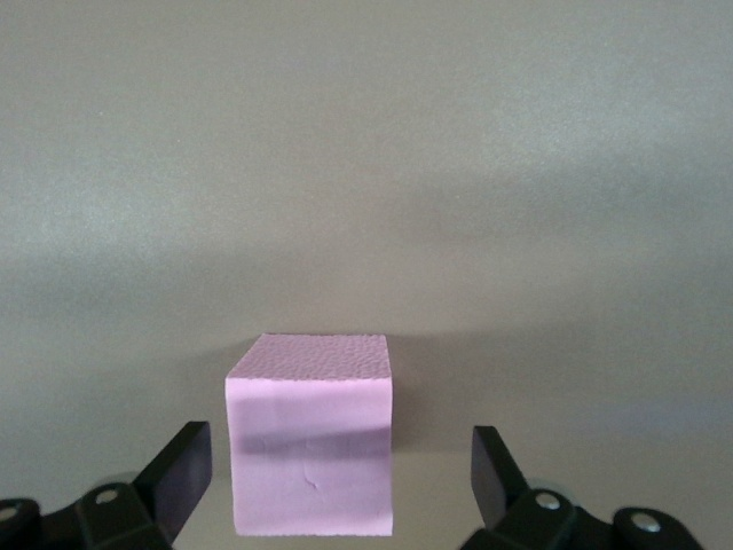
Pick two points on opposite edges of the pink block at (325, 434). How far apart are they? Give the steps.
Real span ≈ 5.7 cm
Endpoints: (229, 436), (391, 434)
Span in the image = √((391 − 229)² + (436 − 434)²) = 162 px
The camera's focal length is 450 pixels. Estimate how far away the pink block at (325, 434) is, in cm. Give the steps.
Distance from the camera = focal length × real span / span in the image = 450 × 5.7 / 162 = 15.8 cm
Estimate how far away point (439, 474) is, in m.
0.22
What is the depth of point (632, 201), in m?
0.20
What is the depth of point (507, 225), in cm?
20.3
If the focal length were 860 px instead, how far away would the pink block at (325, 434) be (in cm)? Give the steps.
Distance from the camera = focal length × real span / span in the image = 860 × 5.7 / 162 = 30.3 cm
